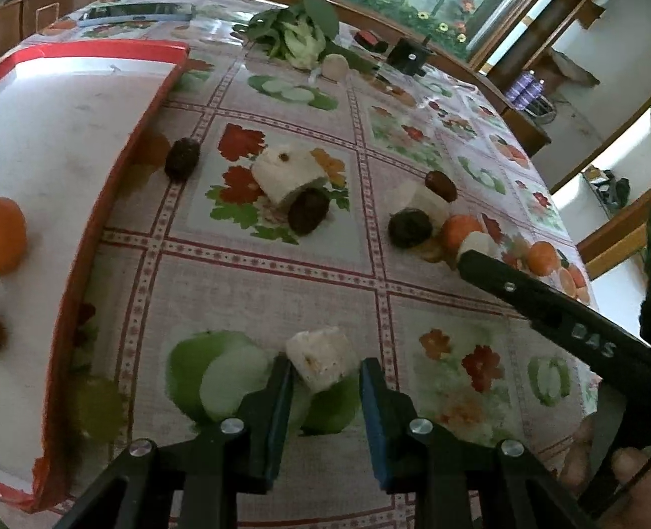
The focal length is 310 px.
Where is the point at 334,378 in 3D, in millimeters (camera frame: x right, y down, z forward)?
(3, 42, 108)

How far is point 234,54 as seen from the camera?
257 millimetres

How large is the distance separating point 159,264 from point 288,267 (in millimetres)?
63

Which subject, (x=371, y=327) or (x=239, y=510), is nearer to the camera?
(x=239, y=510)

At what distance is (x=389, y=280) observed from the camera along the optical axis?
0.582 feet

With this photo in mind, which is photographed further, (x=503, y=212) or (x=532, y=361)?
(x=503, y=212)

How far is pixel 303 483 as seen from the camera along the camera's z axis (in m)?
0.10

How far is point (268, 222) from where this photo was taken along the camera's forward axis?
6.43 inches

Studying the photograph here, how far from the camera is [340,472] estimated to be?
110 millimetres

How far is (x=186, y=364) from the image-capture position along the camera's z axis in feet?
0.36

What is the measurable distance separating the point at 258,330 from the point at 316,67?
279 millimetres

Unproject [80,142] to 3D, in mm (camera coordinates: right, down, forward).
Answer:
(-150, -79, 134)

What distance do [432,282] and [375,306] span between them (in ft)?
0.17

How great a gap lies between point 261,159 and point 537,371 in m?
0.26

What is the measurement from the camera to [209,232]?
0.14m

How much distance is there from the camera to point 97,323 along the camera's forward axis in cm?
10.1

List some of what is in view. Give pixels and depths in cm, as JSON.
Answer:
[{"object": "red-rimmed white tray", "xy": [79, 253], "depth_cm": 8.5}, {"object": "pale white chunk", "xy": [320, 356], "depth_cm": 10.8}]

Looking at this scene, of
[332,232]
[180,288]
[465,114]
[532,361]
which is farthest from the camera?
[465,114]
